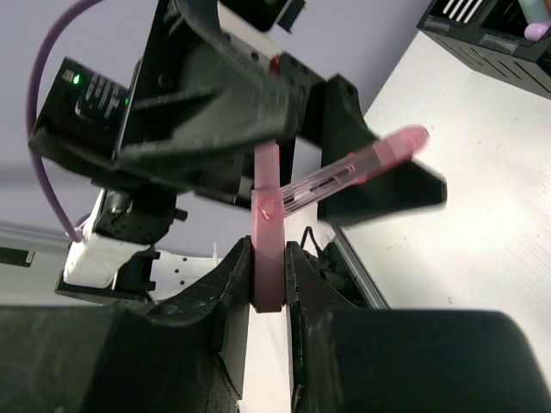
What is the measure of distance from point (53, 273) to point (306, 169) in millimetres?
703

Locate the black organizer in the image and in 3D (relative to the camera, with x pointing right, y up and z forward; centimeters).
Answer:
(491, 34), at (21.3, 17.3, 34.2)

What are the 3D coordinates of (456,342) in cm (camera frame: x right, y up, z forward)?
(1.7, -1.3, 3.2)

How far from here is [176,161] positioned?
121 mm

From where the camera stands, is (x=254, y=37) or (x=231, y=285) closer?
(x=231, y=285)

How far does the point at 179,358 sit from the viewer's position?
0.036 m

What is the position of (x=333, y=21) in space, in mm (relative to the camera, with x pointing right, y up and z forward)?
(93, 337, 618)

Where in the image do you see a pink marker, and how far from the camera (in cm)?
(269, 185), 13.1 cm

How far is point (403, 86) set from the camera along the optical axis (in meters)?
0.621

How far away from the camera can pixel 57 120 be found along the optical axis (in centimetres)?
18.8

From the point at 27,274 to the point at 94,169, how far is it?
0.839 metres

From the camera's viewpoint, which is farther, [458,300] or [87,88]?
[458,300]

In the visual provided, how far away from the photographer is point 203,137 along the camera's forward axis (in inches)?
4.39

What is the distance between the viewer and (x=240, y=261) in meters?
0.113

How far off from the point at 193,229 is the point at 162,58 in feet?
2.250

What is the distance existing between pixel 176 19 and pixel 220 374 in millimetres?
142

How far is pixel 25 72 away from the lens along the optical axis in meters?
0.528

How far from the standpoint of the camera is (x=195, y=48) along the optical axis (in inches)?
5.65

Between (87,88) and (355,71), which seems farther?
(355,71)
